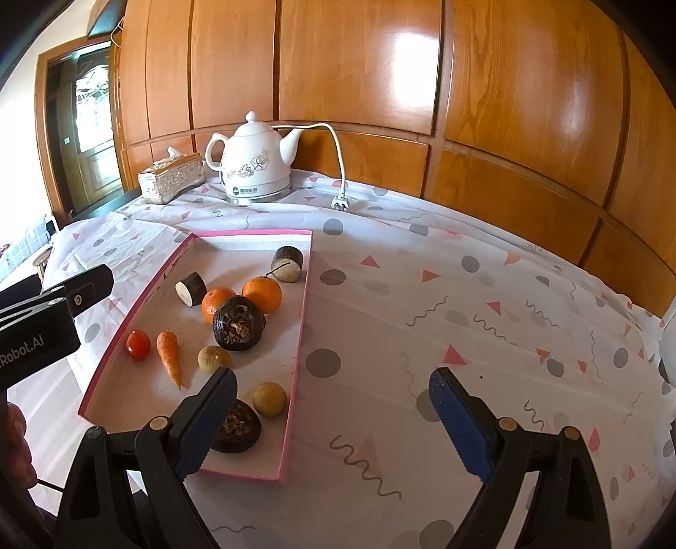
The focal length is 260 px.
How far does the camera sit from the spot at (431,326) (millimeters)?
~263mm
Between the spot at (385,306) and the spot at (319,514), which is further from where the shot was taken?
The spot at (385,306)
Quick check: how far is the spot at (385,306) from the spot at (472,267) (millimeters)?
~174mm
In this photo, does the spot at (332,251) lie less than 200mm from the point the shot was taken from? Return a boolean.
False
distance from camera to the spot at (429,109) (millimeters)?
~362mm
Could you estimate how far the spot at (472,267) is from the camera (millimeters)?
~347mm
